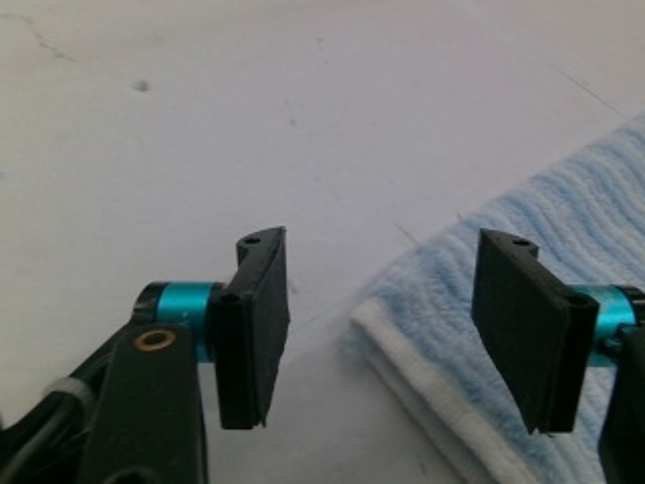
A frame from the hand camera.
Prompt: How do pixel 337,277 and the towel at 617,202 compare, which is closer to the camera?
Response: I'd say pixel 337,277.

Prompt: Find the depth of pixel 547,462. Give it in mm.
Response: Close to 87 mm.

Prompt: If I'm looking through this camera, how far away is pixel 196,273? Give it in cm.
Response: It's roughly 12.5 cm from the lens.

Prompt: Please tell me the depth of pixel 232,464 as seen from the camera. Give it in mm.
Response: Pixel 232,464 sits about 98 mm away.

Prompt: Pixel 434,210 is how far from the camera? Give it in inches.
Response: About 6.0 in from the camera.

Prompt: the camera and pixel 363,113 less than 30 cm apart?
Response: Yes.

